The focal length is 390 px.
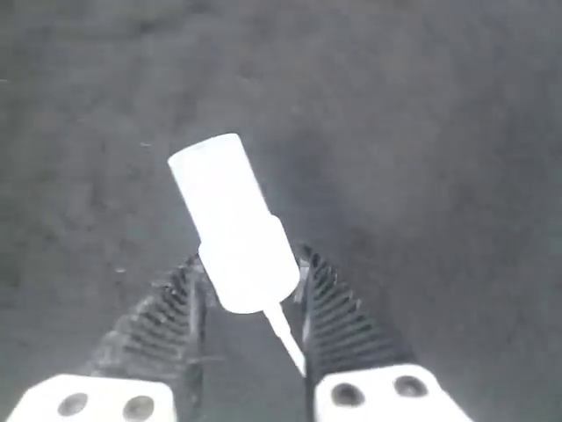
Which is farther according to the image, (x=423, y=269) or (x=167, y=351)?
(x=423, y=269)

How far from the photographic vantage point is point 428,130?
0.508 feet

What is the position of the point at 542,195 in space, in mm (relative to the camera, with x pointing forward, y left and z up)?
(162, -103, 6)

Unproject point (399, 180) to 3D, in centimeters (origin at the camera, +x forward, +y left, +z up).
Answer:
(15.7, -4.4, 1.2)

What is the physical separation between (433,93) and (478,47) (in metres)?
0.024

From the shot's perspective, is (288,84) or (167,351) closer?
(167,351)

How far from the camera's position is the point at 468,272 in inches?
6.48

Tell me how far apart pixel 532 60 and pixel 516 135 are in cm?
2.9

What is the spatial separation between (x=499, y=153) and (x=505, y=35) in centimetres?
4.5

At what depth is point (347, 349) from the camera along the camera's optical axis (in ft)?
0.300

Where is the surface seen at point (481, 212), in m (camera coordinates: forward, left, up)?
(0.160, -0.078, 0.000)

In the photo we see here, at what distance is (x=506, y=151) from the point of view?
6.20 inches

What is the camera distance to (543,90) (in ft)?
0.509

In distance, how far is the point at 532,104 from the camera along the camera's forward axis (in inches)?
6.13

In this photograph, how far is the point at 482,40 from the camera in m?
0.151

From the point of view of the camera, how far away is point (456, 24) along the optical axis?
15.0 cm

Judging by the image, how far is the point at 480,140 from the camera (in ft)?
0.512

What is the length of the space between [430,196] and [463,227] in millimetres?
19

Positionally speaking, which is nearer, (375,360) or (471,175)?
(375,360)

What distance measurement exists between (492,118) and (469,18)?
3.8 cm
